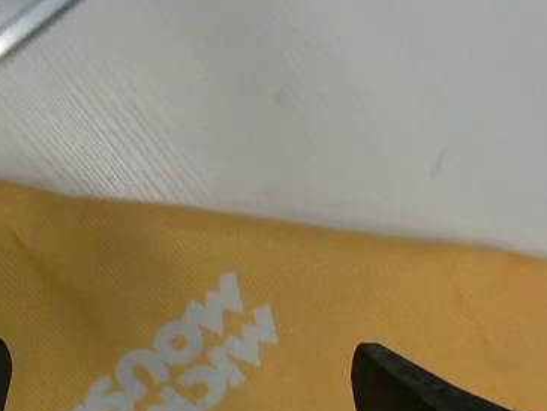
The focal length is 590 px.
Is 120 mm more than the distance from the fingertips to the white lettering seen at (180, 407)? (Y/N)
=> N
